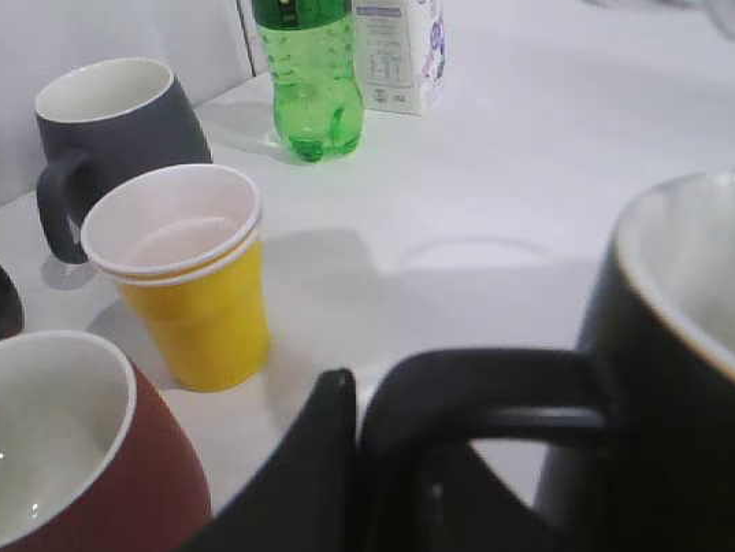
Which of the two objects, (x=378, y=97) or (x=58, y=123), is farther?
(x=378, y=97)

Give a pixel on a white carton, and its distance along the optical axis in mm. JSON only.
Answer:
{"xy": [397, 23], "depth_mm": 484}

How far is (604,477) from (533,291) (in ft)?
0.886

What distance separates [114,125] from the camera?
35.5 centimetres

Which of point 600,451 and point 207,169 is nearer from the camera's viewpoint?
point 600,451

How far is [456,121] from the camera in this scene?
49.9cm

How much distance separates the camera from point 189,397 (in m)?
0.313

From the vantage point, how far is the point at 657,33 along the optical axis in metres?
0.572

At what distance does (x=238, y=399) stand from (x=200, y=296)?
0.211 feet

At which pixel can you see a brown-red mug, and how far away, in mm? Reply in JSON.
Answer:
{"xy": [28, 482], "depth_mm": 249}

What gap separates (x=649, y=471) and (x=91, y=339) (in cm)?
19.0

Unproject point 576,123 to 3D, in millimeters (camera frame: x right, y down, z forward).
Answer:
(148, -108, 476)

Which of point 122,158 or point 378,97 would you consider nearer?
point 122,158

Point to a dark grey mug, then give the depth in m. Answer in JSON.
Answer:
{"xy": [110, 133], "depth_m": 0.356}

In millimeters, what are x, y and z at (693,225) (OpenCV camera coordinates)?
(53, -8, 111)

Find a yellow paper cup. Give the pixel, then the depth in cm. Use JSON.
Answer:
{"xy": [185, 277], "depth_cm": 25.6}

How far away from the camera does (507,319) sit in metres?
0.335

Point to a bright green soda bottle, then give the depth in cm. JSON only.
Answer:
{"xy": [301, 44], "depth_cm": 42.0}

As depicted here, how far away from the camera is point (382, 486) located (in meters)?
0.087

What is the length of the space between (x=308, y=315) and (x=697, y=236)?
25.3cm

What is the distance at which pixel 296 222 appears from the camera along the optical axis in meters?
0.420

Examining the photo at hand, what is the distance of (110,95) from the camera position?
0.418m
